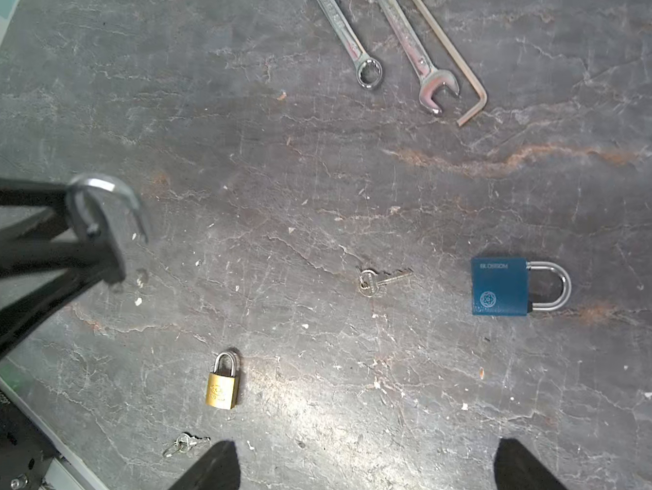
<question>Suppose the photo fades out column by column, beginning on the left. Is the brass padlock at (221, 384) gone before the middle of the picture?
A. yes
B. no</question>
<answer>A. yes</answer>
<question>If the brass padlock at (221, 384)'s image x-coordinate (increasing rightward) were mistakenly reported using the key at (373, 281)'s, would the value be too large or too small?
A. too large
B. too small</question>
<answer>A. too large</answer>
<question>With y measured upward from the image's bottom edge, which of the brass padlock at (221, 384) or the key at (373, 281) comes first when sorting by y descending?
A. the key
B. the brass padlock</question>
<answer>A. the key</answer>
